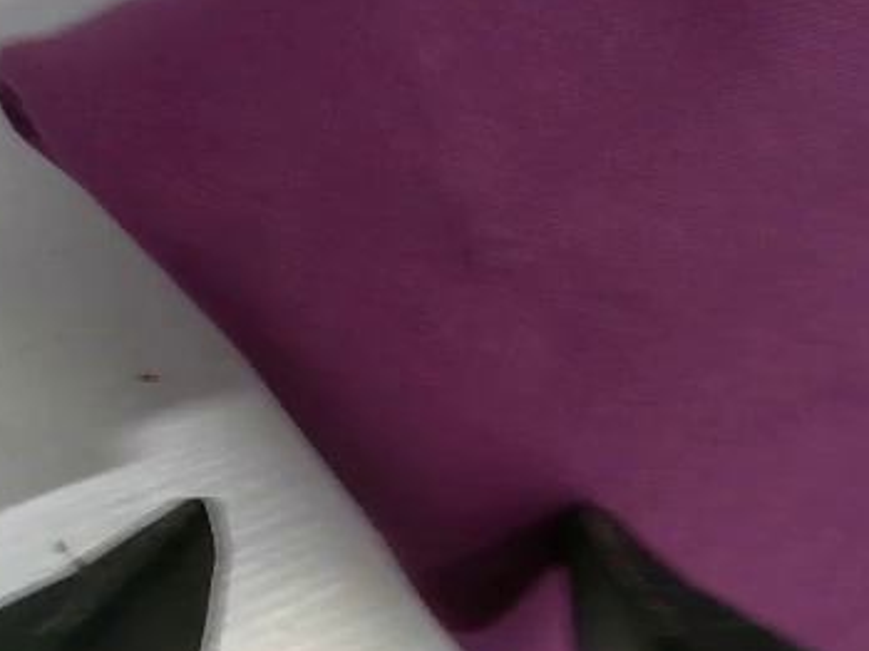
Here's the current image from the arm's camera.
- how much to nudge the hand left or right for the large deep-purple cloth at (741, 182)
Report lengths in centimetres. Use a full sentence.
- Laterally, the large deep-purple cloth at (741, 182) lies away from the gripper tips by 5.9 cm to the right.
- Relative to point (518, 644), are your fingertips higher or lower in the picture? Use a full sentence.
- The fingertips are higher in the picture.
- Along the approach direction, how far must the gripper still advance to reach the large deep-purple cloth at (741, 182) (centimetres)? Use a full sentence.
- In the gripper's forward direction, the gap from the tips to the large deep-purple cloth at (741, 182) measures 5.4 cm.
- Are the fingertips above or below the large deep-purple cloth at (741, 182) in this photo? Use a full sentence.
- The fingertips appear below the large deep-purple cloth at (741, 182) in the photo.
